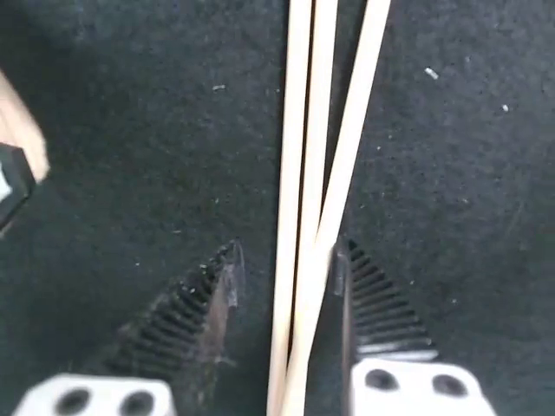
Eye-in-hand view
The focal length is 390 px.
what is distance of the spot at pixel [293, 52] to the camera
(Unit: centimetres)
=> 11.5 centimetres from the camera.
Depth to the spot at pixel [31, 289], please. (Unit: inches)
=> The depth is 5.2 inches.
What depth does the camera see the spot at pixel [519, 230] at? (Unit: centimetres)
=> 13.2 centimetres or so.
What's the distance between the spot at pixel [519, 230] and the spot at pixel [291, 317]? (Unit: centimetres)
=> That's roughly 8.2 centimetres.
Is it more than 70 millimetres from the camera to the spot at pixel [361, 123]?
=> yes
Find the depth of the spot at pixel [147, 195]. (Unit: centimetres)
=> 12.5 centimetres or so.
